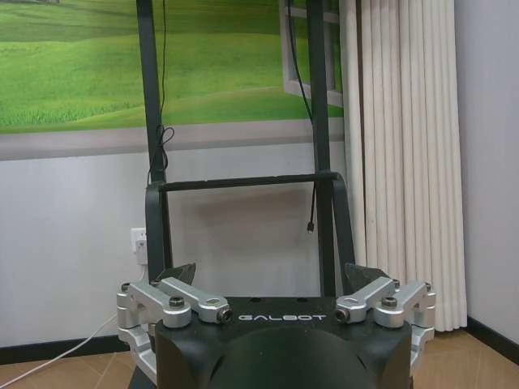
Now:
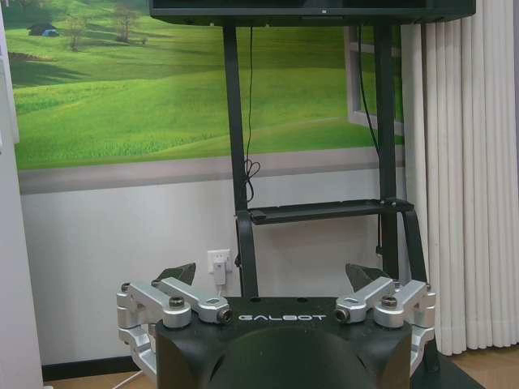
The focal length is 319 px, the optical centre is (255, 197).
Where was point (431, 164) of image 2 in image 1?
[366, 135]
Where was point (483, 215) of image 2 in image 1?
[423, 191]
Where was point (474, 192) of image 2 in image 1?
[414, 165]
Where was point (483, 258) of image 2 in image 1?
[424, 237]
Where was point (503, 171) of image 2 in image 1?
[444, 143]
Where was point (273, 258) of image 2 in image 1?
[203, 238]
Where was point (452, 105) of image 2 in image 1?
[389, 72]
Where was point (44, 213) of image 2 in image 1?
out of view
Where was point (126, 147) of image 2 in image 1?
[40, 115]
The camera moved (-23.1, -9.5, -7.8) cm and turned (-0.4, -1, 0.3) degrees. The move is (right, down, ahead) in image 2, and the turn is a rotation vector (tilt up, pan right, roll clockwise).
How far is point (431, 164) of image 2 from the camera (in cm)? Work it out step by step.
In image 1: (366, 135)
Lens distortion: small
Corrected for the turn = (366, 135) rotated by (0.4, 1, -0.3) degrees = (372, 132)
Parallax in x = 372 - 431 = -59 px
Pixels from centre = 372 - 255 = 117 px
Depth = (focal length * move right - pixels from centre * move ahead) / parallax = (319 * (-23.1) - 117 * (-7.8)) / (-59) = (-7368.9 - (-912.6)) / (-59) = -6456.3 / (-59) = 109.4 cm
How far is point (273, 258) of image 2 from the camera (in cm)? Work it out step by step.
In image 1: (203, 238)
Lens distortion: small
Corrected for the turn = (203, 238) rotated by (0.4, 1, -0.3) degrees = (209, 236)
Parallax in x = 209 - 273 = -64 px
Pixels from centre = 209 - 255 = -46 px
Depth = (focal length * move right - pixels from centre * move ahead) / parallax = (319 * (-23.1) - (-46) * (-7.8)) / (-64) = (-7368.9 - 358.8) / (-64) = -7727.7 / (-64) = 120.7 cm
